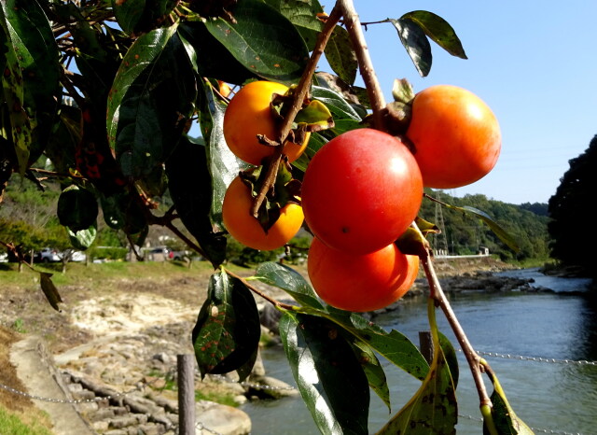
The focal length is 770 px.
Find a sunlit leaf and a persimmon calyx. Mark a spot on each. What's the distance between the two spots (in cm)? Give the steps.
Sunlit leaf: at (217, 150), depth ≈ 58.1 cm
Persimmon calyx: at (273, 192), depth ≈ 47.3 cm
Difference across the image ≈ 5.8 cm
Depth difference = 58.1 − 47.3 = 10.8 cm
Distance = √(difference across the image² + depth difference²) = √(5.8² + 10.8²) = 12.3 cm
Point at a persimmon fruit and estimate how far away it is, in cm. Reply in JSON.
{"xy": [361, 190], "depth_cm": 38.9}
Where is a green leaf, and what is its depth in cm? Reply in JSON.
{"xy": [150, 102], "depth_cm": 53.9}
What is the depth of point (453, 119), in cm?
41.8
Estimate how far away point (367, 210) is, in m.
0.39
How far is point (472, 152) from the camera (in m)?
0.42
